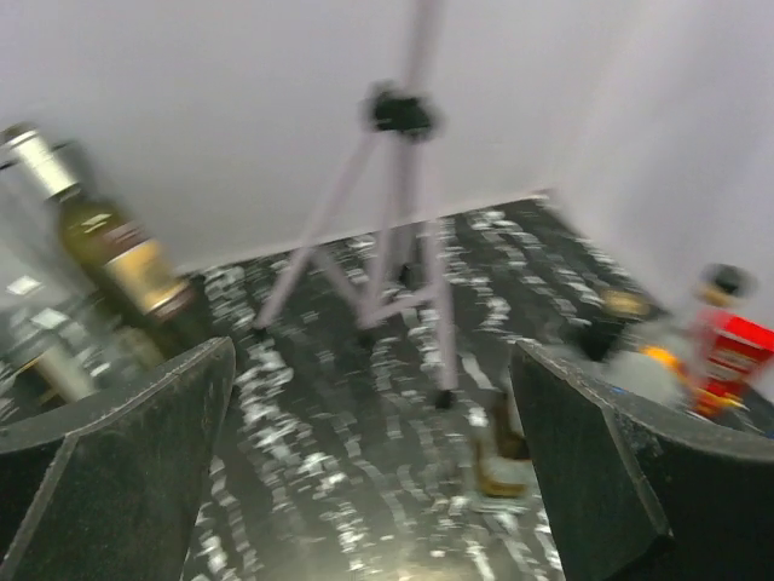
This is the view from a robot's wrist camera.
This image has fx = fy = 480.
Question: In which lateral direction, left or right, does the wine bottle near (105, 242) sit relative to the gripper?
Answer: Relative to the end effector, the wine bottle near (105, 242) falls on the left.

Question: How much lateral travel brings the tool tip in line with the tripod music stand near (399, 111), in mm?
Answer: The lateral move that lines the hand up with the tripod music stand near (399, 111) is 19 mm to the right.

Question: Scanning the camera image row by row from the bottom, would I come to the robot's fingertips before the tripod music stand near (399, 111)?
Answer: Yes.

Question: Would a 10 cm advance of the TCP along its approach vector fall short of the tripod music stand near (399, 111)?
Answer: yes

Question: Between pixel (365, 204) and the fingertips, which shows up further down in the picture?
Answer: The fingertips are further down in the picture.

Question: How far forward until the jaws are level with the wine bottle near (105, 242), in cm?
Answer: Depth-wise, along the approach, the wine bottle near (105, 242) lies in front of the fingers by 23.8 cm.

